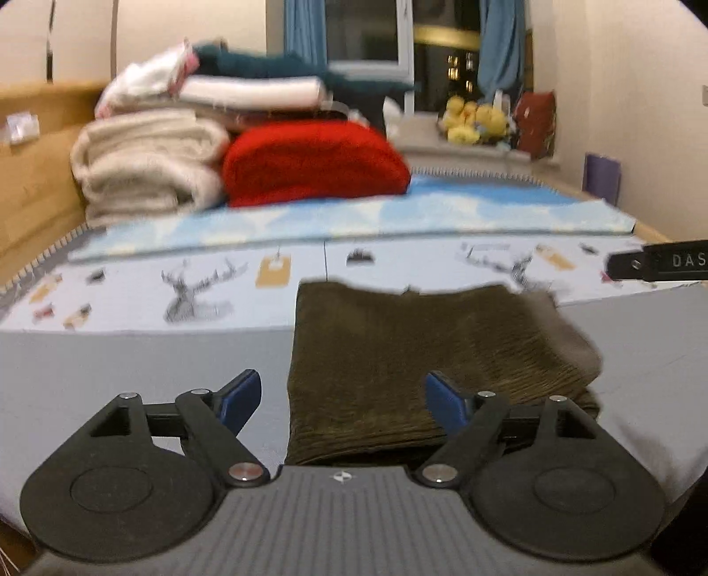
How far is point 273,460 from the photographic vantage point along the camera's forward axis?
0.283m

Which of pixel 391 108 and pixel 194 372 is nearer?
pixel 194 372

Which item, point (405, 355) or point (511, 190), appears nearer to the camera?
point (405, 355)

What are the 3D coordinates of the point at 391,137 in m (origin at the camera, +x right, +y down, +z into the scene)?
(0.223, -0.746, 1.425)

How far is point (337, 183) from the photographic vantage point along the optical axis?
0.981 m

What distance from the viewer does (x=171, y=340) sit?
1.468 feet

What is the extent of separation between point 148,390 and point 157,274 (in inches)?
14.29

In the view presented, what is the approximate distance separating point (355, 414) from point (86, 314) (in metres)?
0.568

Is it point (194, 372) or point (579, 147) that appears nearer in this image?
point (194, 372)

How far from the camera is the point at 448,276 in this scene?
601 millimetres

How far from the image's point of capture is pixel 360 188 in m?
0.995

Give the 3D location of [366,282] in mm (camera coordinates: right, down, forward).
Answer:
(39, -24, 595)

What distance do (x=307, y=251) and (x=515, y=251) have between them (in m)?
0.483

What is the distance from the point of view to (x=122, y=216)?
0.933 metres

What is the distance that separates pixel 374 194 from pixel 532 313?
753mm

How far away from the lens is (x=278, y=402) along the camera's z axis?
13.83 inches

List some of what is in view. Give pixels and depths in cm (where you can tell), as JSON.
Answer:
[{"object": "pants", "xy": [425, 367]}, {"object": "bed", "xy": [132, 382], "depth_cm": 36.6}]

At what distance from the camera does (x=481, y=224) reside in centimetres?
82.9
